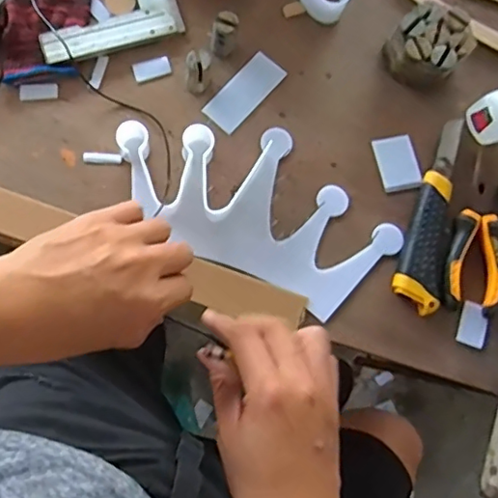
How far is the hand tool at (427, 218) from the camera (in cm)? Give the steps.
Opposite edges: (449, 120), (423, 316)
Actual size across the view ≈ 19.4 cm
Size in the image = √((449 − 423)² + (316 − 120)²) = 198 px
Focal length ≈ 560 px
Distance = focal length × actual size / size in the image = 560 × 19.4 / 198 = 54.9 cm
